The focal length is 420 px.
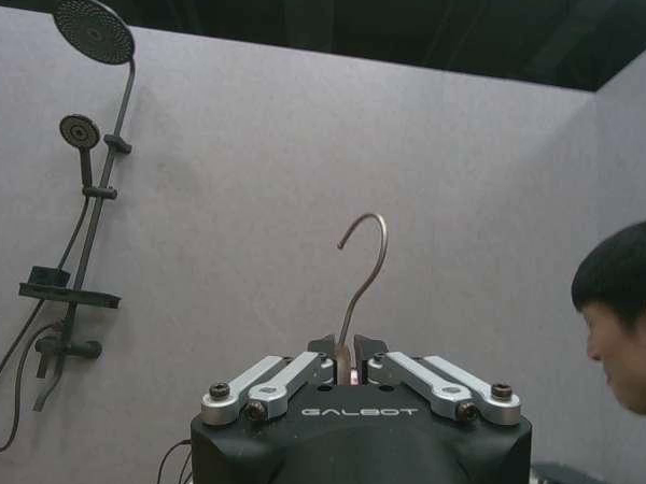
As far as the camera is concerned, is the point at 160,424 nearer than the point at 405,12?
Yes

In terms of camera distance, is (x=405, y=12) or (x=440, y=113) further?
(x=405, y=12)

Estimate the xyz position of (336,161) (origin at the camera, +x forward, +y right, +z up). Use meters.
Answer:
(1.591, 0.050, 0.302)

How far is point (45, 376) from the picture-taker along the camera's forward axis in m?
1.348

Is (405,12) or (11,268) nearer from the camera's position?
(11,268)

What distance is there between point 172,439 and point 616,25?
165.17 inches

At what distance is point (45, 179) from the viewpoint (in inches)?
59.43

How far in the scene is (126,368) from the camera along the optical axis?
1.375m

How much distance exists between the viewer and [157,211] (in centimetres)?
150.7

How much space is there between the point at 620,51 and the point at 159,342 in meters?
4.238

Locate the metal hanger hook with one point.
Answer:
[383,243]

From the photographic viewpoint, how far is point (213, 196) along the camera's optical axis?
1532mm

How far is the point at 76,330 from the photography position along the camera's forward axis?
1.392 meters

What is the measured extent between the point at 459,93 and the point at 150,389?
1.589m

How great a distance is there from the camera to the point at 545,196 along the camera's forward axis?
161.2cm

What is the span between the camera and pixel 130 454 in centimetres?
131.5

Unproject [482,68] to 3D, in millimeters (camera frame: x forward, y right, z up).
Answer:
(4036, 1530, 1668)

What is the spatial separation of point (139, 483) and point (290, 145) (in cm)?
124.9
